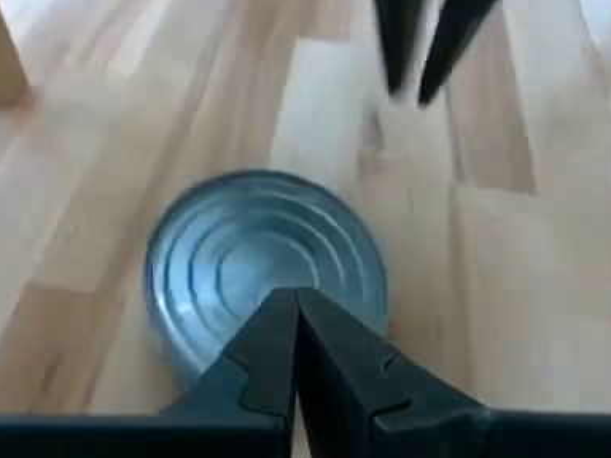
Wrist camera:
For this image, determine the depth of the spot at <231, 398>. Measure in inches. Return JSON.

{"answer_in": 2.4}

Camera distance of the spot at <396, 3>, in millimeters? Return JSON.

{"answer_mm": 205}

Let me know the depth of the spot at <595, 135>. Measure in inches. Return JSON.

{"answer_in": 11.5}

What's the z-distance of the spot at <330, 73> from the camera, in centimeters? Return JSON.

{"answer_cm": 30.4}

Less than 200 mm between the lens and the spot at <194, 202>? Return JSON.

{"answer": true}

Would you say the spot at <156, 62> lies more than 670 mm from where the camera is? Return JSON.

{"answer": false}

